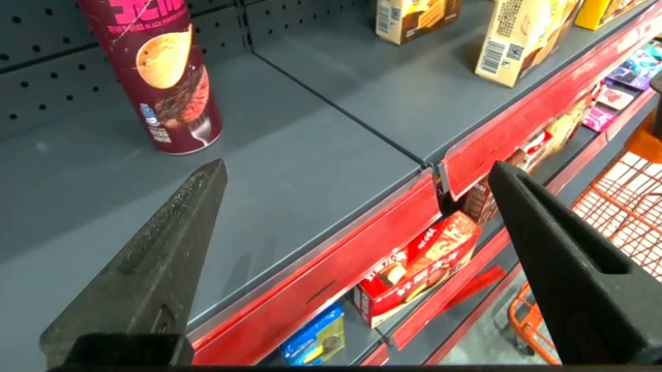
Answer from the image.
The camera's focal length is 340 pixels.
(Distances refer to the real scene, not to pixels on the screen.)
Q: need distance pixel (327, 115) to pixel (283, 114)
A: 41 millimetres
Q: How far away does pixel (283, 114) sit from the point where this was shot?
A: 322 millimetres
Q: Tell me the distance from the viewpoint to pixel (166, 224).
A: 93 millimetres
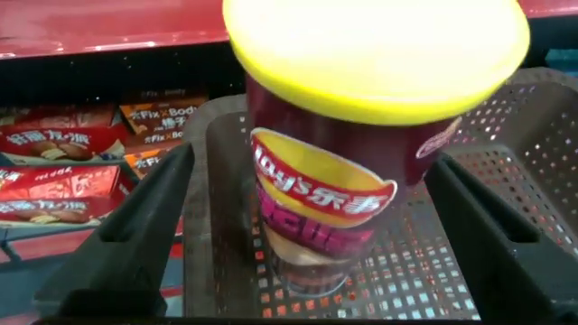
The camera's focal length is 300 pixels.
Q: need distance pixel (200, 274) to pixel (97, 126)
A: 421 millimetres
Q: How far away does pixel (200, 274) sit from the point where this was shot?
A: 171 millimetres
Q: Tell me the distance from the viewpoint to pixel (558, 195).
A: 281 millimetres
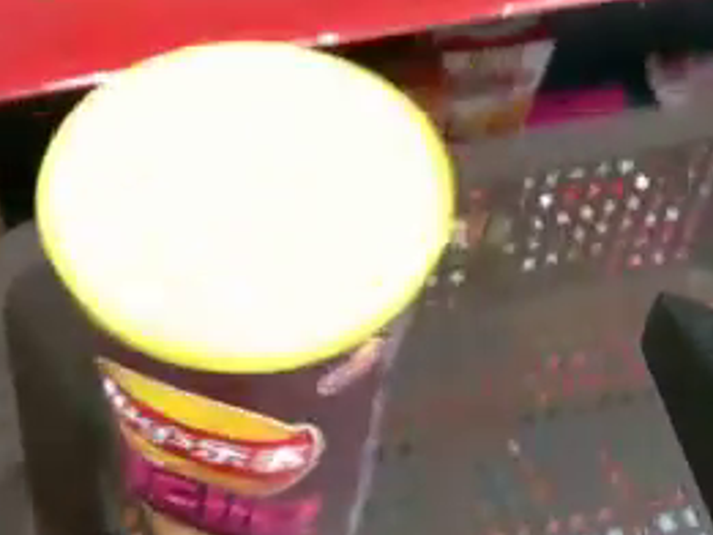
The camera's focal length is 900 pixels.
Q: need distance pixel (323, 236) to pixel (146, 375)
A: 43 millimetres
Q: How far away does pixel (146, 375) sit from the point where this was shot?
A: 167 millimetres
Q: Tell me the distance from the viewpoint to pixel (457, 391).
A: 392 millimetres
